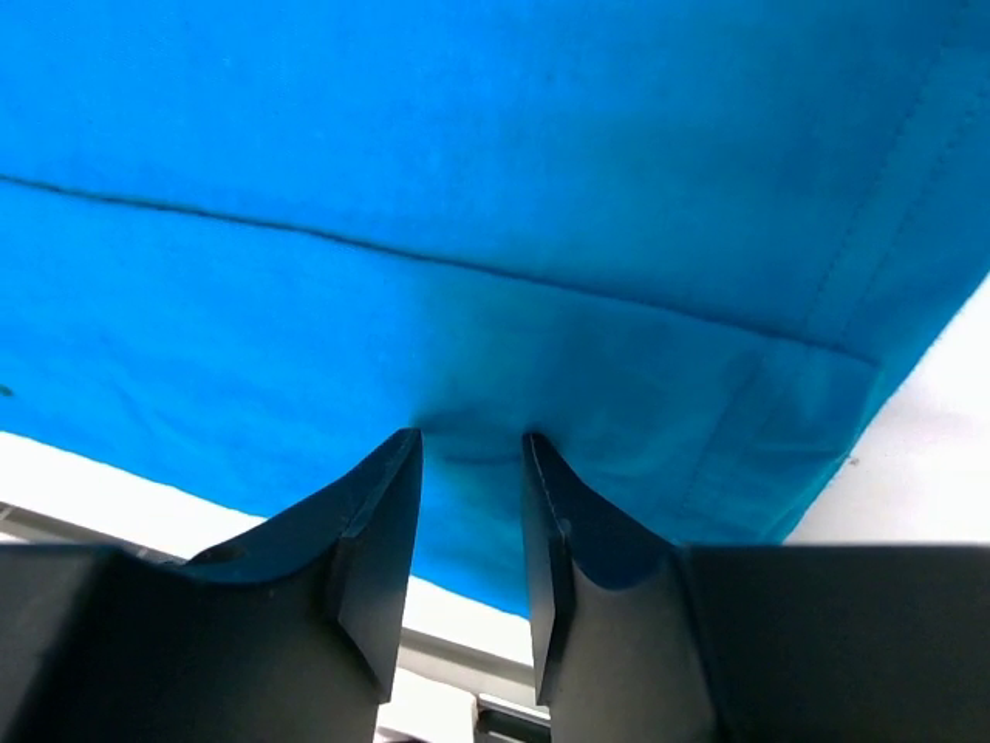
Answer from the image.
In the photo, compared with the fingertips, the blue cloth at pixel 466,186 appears higher.
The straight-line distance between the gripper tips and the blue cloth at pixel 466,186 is 6.4 cm.
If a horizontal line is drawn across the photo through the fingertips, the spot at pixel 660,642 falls below it.
